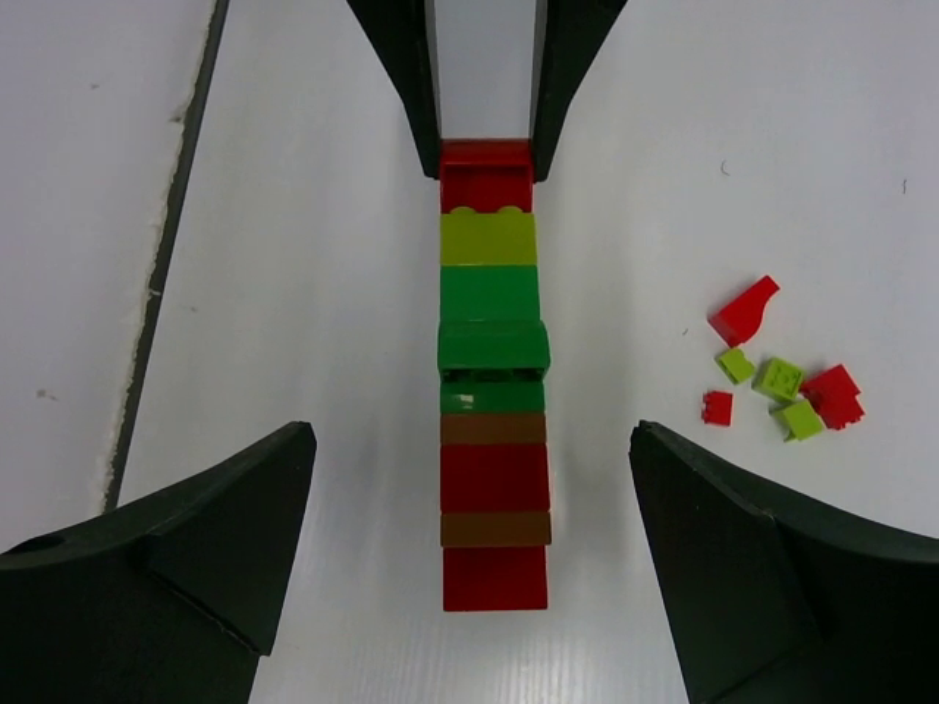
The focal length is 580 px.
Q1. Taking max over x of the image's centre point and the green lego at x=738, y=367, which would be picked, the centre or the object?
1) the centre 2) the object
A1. 2

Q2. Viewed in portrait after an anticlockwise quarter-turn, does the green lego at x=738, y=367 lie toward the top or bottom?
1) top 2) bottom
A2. 1

